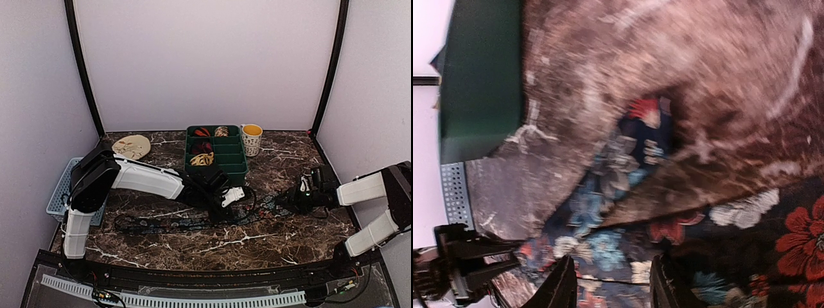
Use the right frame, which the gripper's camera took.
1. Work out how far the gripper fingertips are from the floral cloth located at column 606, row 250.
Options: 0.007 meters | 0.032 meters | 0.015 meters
0.032 meters
